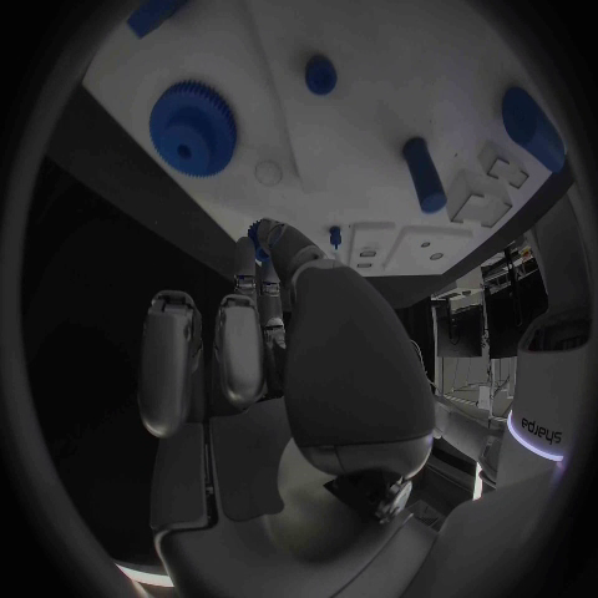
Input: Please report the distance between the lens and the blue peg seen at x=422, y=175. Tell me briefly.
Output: 6.8 cm, roughly.
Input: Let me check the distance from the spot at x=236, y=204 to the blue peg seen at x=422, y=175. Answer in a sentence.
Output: The distance is about 16.3 cm.
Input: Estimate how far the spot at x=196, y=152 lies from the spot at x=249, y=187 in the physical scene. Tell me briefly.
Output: About 6.2 cm, straight-line.
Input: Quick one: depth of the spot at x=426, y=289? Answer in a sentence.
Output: It's roughly 39.1 cm from the lens.
